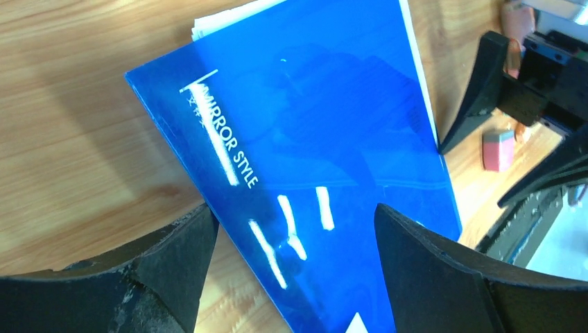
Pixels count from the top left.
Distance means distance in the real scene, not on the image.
| range the spot at pixel <517, 137> to the spot at pixel <467, 223> | 16.8 centimetres |
| the spot at pixel <534, 235>/the spot at pixel <303, 263> farther from lens | The spot at pixel <534, 235> |
| lens-to-spot at pixel <59, 121> distance | 13.3 centimetres |
